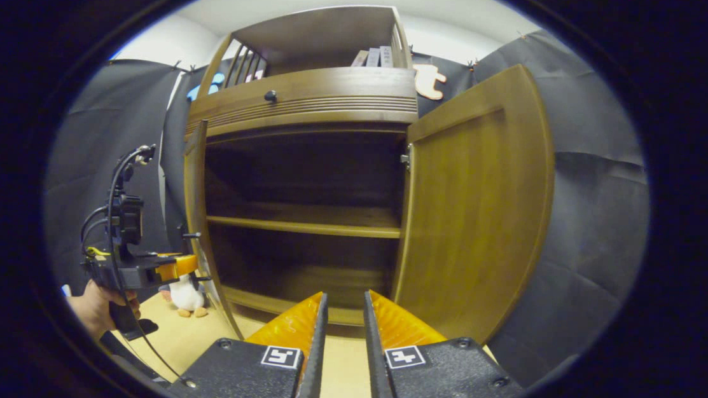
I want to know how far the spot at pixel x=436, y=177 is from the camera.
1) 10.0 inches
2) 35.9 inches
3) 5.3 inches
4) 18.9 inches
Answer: 1
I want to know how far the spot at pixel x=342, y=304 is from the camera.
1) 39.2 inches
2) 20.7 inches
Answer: 2
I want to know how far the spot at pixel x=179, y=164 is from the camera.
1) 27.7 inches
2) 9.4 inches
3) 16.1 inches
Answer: 1
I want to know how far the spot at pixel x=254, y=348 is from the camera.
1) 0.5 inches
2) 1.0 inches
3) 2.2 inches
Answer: 3
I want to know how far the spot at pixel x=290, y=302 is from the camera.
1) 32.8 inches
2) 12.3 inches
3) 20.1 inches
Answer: 3
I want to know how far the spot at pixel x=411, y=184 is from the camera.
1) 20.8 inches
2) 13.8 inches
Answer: 2
